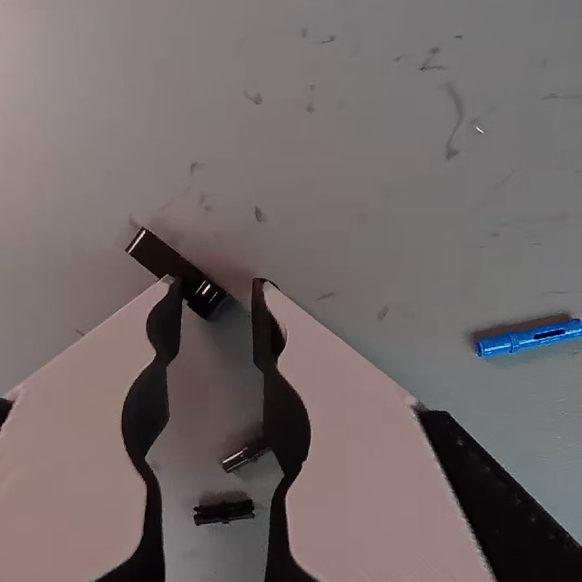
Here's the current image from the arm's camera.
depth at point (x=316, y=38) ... 0.164 metres
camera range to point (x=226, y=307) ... 0.160 metres
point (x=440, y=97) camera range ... 0.162 metres
